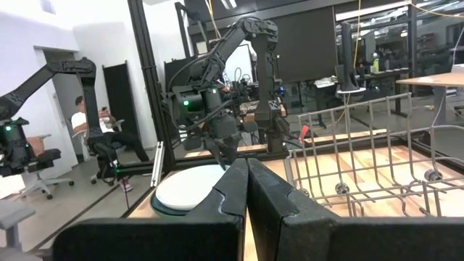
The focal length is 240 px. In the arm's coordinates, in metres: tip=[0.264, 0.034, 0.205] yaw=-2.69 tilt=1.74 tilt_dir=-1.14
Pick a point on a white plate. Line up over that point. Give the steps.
White plate: pixel (183, 191)
Where the gripper would land: below the image
Gap right in the image ≈ -0.144 m
Gap up in the image ≈ 0.374 m
Image right, in the arm's axes = (cos(yaw), sin(yaw)) = (cos(-2.69), sin(-2.69)) = (-0.900, -0.436)
Image up, in the arm's axes = (-sin(yaw), cos(yaw)) = (0.436, -0.900)
Move = gap right * image right + gap up * image up = -0.144 * (-0.900, -0.436) + 0.374 * (0.436, -0.900) = (0.293, -0.274) m
Goal = tip + move = (0.264, 0.034) + (0.293, -0.274) = (0.557, -0.240) m
Length of the move = sqrt(0.293^2 + (-0.274)^2) = 0.401 m
Lined up before the move (within 0.02 m)? 0.401 >= 0.02, so no
